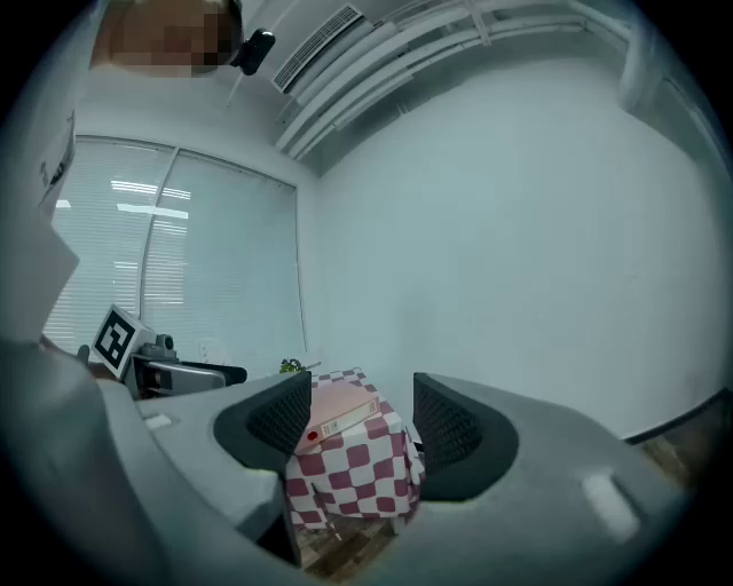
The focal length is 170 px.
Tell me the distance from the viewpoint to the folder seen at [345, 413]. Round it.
about 44 cm
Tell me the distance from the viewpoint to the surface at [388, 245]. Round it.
about 113 cm
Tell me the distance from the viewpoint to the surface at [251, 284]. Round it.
about 108 cm
